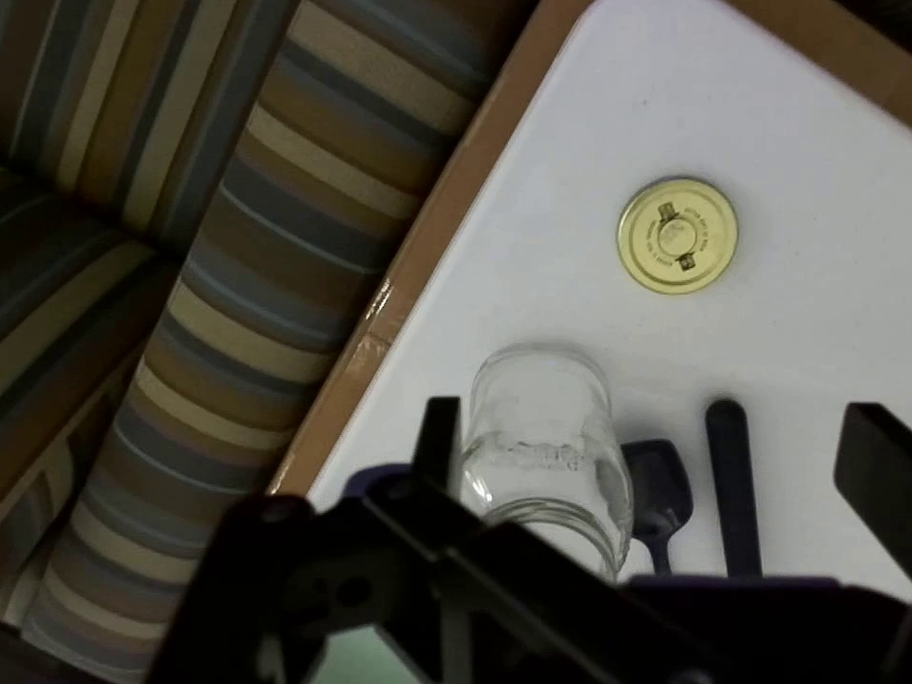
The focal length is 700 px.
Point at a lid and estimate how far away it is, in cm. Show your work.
Location: (679, 219)
Opposite edges: (618, 241), (737, 230)
Size in pixels = √((737 - 618)² + (241 - 230)²) = 120 px
Real size ≈ 6.7 cm
Depth = focal length · real size / size in pixels = 700 · 6.7 / 120 = 39.1 cm
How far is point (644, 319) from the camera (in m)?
0.42
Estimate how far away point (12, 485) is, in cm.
50.0
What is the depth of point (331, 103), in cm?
43.9
